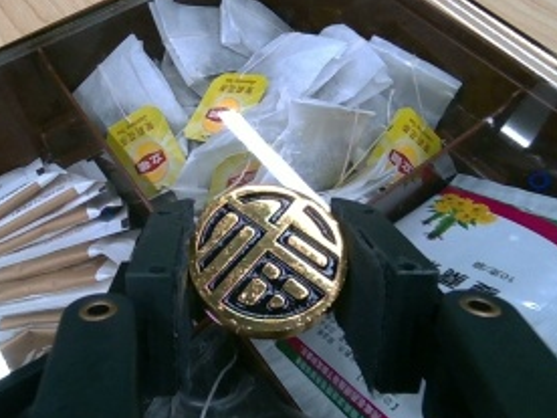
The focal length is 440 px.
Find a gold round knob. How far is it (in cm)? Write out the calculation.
Location: (267, 261)
Endpoints: (268, 186), (268, 336)
Size in pixels = 336 - 186 = 150 px
Real size ≈ 3.2 cm
Distance from the camera = focal length * real size / size in pixels = 440 * 3.2 / 150 = 9.4 cm
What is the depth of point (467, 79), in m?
0.162
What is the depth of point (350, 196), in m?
0.138
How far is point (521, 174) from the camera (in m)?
0.159
